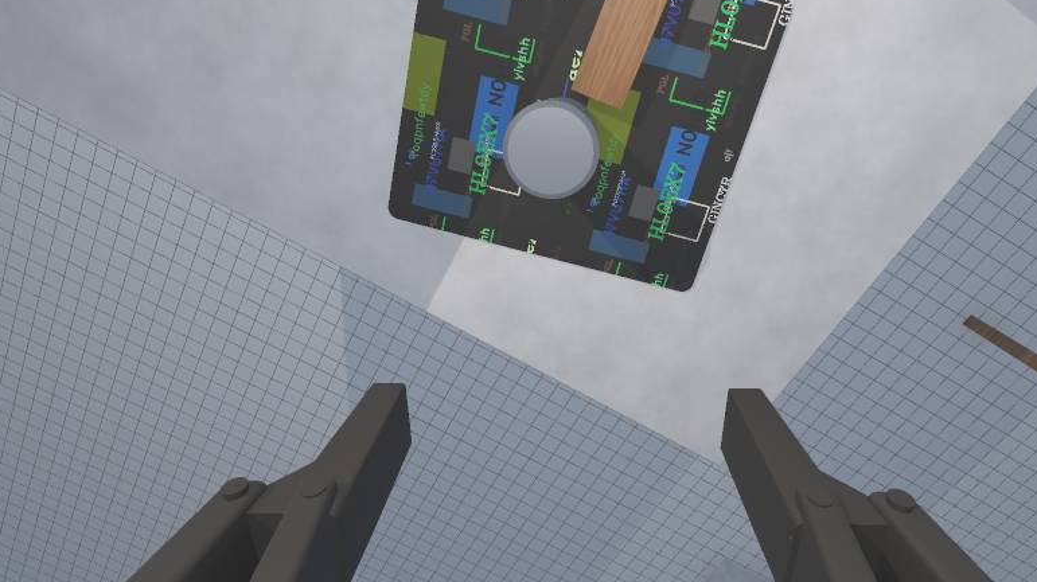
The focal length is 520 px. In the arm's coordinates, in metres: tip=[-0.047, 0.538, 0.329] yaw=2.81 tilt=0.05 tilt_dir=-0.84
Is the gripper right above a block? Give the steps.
Block: at (624, 28)
Going straight down, the gripper lands at: (584, 183)
Error right in the picture ≈ 0.030 m
Error up in the picture ≈ 0.129 m
Picture right, in the arm's axes = (cos(yaw), sin(yaw)) = (cos(2.81), sin(2.81)) = (-0.946, 0.326)
Picture up, in the arm's axes = (-sin(yaw), cos(yaw)) = (-0.326, -0.946)
Move = error right × picture right + error up × picture up = 0.030 × (-0.946, 0.326) + 0.129 × (-0.326, -0.946) = (-0.070, -0.112) m
Goal = tip + move = (-0.047, 0.538) + (-0.070, -0.112) = (-0.117, 0.426) m
Length of the move = √((-0.070)² + (-0.112)²) = 0.132 m
Lined up (within 0.02 m)? 0.132 ≥ 0.02, so no
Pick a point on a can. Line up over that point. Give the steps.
Can: at (552, 148)
Going straight down, the gripper lands at: (584, 183)
Error right in the picture ≈ -0.021 m
Error up in the picture ≈ 0.046 m
Picture right, in the arm's axes = (cos(yaw), sin(yaw)) = (cos(2.81), sin(2.81)) = (-0.946, 0.326)
Picture up, in the arm's axes = (-sin(yaw), cos(yaw)) = (-0.326, -0.946)
Move = error right × picture right + error up × picture up = -0.021 × (-0.946, 0.326) + 0.046 × (-0.326, -0.946) = (0.005, -0.050) m
Goal = tip + move = (-0.047, 0.538) + (0.005, -0.050) = (-0.042, 0.488) m
Length of the move = √(0.005² + (-0.050)²) = 0.050 m
Lined up already (within 0.02 m)? 0.050 ≥ 0.02, so no
